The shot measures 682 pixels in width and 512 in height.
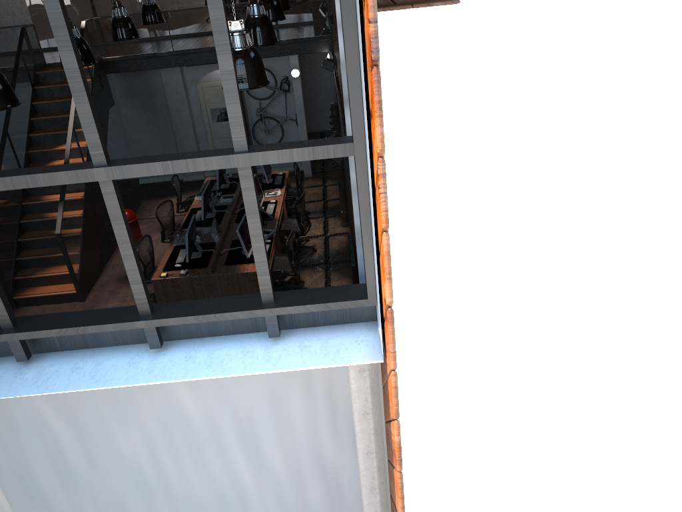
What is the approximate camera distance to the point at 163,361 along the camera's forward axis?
3.03m

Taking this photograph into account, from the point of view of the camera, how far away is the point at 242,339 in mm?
3131

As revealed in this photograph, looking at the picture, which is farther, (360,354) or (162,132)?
(162,132)

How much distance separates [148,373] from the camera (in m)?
2.95

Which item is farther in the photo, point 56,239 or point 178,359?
point 56,239

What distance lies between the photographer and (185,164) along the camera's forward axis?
2.58m

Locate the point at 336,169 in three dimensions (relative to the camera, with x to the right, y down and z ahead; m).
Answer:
(-0.09, -1.58, 10.74)

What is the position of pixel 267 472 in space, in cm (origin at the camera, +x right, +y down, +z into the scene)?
(-50, 147, 403)

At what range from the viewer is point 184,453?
12.9ft

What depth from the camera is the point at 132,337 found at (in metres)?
3.16

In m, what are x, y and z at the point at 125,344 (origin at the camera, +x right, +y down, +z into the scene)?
(-1.16, 0.47, 3.18)

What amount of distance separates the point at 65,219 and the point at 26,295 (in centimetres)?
147

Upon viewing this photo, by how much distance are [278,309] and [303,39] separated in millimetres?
9805

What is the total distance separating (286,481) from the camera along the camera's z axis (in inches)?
161

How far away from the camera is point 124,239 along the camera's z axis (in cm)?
277

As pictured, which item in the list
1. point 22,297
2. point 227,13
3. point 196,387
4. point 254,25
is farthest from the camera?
point 227,13

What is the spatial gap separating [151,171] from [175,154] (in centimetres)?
13

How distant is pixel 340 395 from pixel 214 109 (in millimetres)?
11270

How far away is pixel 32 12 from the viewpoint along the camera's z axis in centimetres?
1294

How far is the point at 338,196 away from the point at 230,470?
362 inches

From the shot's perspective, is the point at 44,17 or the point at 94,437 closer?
the point at 94,437

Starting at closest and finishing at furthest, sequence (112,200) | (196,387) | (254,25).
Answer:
(112,200) < (196,387) < (254,25)

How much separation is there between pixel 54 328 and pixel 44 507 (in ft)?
6.33
